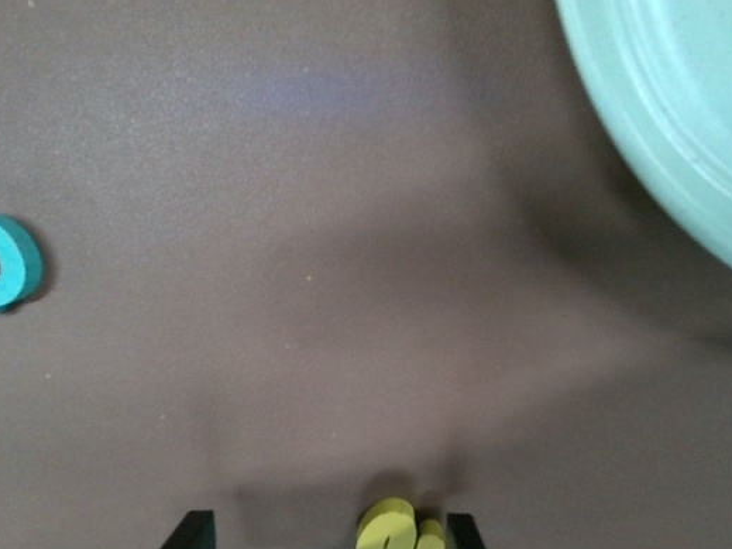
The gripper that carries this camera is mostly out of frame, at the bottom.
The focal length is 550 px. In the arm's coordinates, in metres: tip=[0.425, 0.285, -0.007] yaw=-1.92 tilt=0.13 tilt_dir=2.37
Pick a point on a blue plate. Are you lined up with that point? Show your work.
Blue plate: pixel (703, 86)
Going straight down, the gripper lands at: (335, 533)
Offset right in the picture ≈ 0.087 m
Offset up in the picture ≈ 0.122 m
Picture right, in the arm's axes = (cos(yaw), sin(yaw)) = (cos(-1.92), sin(-1.92)) = (-0.342, -0.940)
Picture up, in the arm's axes = (-sin(yaw), cos(yaw)) = (0.940, -0.342)
Move = offset right × picture right + offset up × picture up = 0.087 × (-0.342, -0.940) + 0.122 × (0.940, -0.342) = (0.085, -0.124) m
Goal = tip + move = (0.425, 0.285) + (0.085, -0.124) = (0.510, 0.161) m
Distance to move = √(0.085² + (-0.124)²) = 0.150 m
Lined up (within 0.02 m)? 0.150 ≥ 0.02, so no
